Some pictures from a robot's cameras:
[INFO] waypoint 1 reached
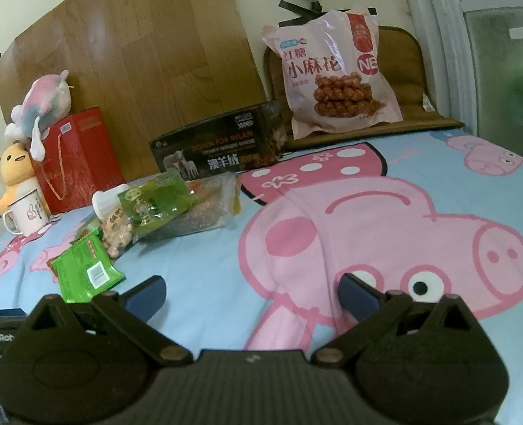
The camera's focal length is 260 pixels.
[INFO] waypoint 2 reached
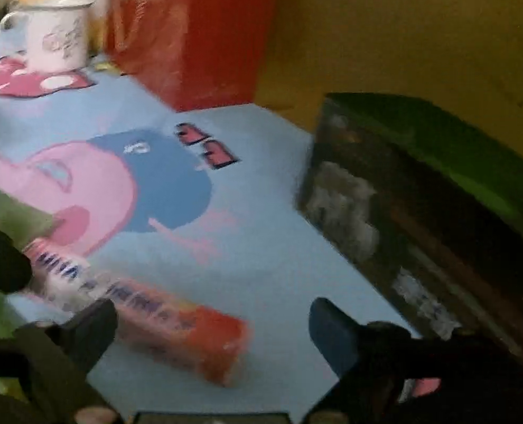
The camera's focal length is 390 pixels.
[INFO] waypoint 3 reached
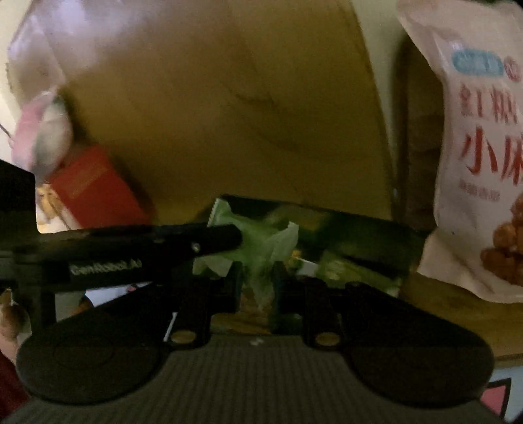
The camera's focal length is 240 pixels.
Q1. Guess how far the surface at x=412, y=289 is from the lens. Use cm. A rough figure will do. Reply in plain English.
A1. 18 centimetres, roughly.

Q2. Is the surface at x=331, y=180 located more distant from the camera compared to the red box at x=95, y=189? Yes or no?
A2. No

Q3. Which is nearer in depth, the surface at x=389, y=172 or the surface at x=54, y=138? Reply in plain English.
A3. The surface at x=389, y=172 is in front.

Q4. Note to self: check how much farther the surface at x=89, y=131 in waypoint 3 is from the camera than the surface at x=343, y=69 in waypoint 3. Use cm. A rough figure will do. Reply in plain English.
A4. The gap is 21 centimetres.

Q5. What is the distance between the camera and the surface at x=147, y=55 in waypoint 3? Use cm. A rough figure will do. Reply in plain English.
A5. The depth is 22 centimetres.

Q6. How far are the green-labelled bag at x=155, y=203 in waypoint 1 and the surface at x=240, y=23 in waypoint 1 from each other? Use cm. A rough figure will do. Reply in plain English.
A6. About 42 centimetres, straight-line.

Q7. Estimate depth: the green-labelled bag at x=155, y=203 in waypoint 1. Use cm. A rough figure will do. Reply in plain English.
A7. Maybe 24 centimetres.

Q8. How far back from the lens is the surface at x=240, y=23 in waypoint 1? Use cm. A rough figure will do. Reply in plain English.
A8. Somewhere near 43 centimetres.

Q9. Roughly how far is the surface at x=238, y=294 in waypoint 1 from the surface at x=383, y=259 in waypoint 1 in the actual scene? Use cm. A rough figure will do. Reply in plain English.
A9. About 9 centimetres, straight-line.

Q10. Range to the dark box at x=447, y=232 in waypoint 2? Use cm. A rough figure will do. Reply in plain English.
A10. Estimated at 19 centimetres.

